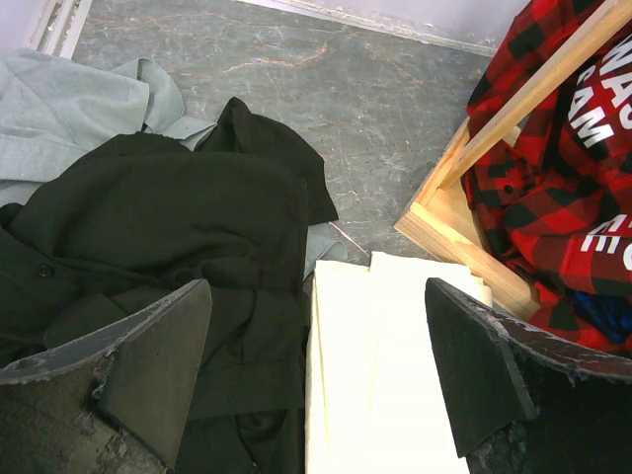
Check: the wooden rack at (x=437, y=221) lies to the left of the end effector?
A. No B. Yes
A. No
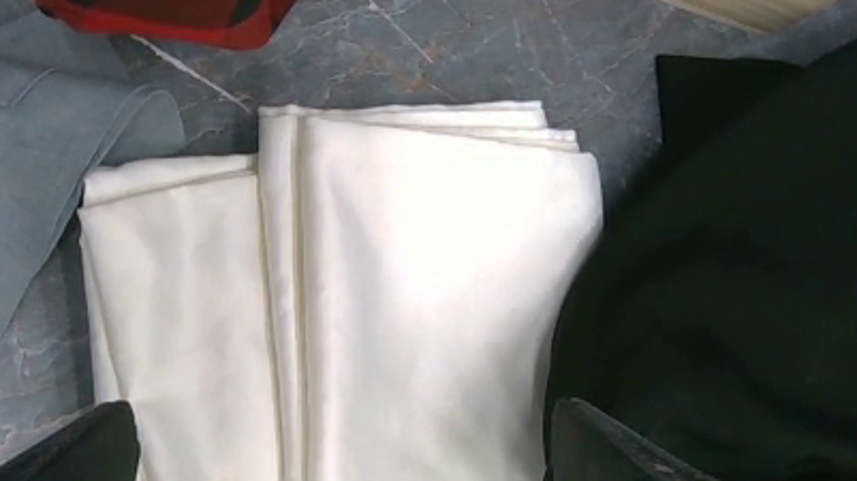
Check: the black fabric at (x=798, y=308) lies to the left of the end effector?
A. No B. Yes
A. No
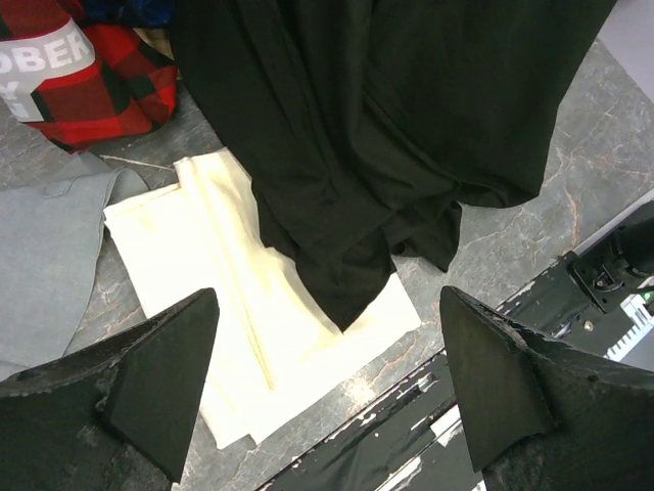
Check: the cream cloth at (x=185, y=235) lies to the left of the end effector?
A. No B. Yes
B. Yes
